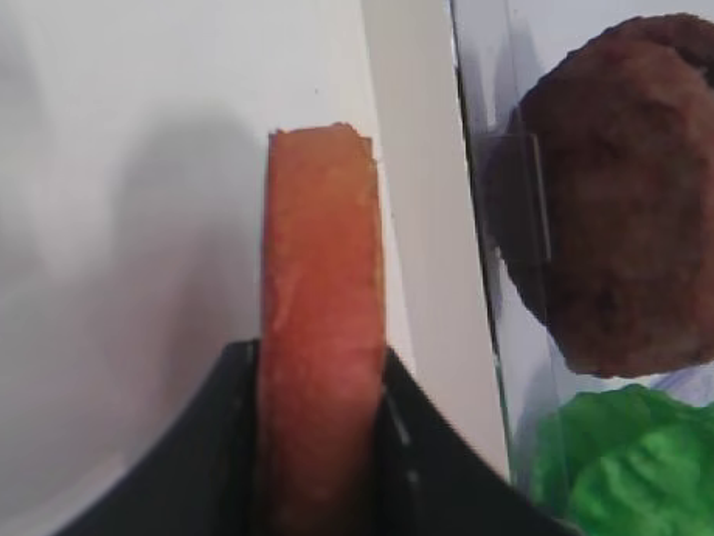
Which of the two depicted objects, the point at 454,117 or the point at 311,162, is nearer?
the point at 311,162

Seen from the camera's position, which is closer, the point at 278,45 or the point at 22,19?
the point at 22,19

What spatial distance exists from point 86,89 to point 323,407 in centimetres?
9.8

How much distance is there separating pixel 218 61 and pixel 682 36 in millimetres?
126

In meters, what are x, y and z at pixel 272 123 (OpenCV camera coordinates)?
(-0.021, -0.037, 0.190)

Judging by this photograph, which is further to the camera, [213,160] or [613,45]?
[613,45]

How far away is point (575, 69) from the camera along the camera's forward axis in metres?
0.209

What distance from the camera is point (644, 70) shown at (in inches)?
7.50

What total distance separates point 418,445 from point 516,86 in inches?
6.25

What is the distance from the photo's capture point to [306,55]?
0.642ft

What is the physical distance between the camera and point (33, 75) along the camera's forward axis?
0.149 metres

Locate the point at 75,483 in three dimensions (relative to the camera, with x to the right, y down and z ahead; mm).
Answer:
(-60, 46, 163)

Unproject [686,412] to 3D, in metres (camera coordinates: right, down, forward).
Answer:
(0.103, 0.044, 0.253)

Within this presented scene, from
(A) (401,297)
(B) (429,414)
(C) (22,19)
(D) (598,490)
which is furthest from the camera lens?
(D) (598,490)

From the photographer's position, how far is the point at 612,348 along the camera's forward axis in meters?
0.217

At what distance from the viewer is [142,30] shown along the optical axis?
16.4cm

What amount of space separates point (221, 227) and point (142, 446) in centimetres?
5.3

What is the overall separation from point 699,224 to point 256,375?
4.84 inches

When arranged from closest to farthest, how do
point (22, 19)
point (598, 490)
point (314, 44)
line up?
point (22, 19) < point (314, 44) < point (598, 490)

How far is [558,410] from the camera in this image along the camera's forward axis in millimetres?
258

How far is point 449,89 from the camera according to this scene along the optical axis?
206mm

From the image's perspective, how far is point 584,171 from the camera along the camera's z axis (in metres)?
0.212

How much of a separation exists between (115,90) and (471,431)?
14.3cm
